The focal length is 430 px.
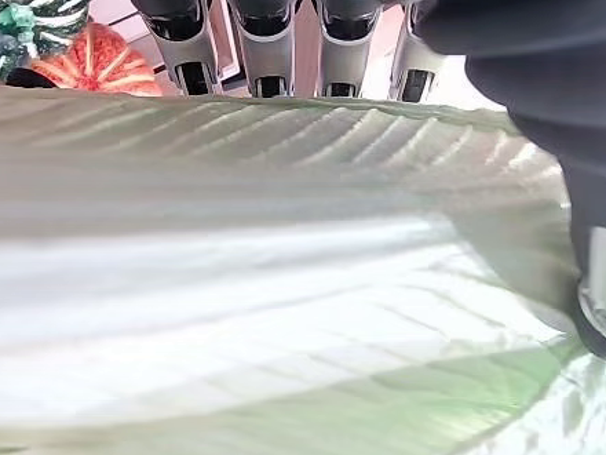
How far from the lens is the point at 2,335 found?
0.088 meters

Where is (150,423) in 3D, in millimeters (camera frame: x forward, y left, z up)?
(96, 34, -44)

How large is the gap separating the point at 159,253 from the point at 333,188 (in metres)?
0.043

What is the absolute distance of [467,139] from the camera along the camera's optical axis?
0.109m

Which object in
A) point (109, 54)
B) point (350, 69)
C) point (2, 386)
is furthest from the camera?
point (109, 54)

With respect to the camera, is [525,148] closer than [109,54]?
Yes

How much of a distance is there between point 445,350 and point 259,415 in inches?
1.80

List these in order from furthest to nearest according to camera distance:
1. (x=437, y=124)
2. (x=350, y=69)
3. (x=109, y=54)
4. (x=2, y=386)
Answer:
(x=109, y=54)
(x=350, y=69)
(x=437, y=124)
(x=2, y=386)

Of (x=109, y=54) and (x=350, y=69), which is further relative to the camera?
(x=109, y=54)

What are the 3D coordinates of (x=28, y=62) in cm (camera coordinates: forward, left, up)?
(52.6, 33.4, 20.0)

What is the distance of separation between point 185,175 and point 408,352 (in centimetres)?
6.7

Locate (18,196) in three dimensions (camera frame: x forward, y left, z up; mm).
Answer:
(90, 59, 6)

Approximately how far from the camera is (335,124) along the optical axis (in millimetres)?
107

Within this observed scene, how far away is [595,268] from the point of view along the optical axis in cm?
8.3

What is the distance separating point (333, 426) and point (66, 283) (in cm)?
6.6

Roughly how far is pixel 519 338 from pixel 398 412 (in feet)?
0.110

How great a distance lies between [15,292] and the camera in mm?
88

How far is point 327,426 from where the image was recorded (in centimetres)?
9.8

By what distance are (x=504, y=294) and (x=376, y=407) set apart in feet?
0.132

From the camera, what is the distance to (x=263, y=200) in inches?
3.95

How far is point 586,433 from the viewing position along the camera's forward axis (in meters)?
0.101

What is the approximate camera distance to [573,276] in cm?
10.0

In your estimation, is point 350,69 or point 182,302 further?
point 350,69
